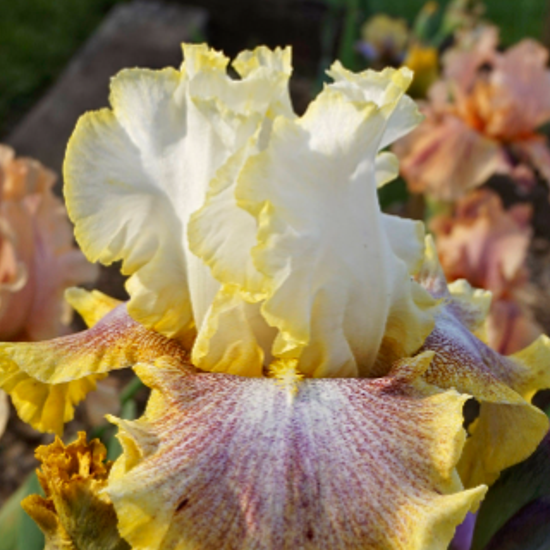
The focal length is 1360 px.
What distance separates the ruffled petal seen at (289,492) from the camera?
13 inches.
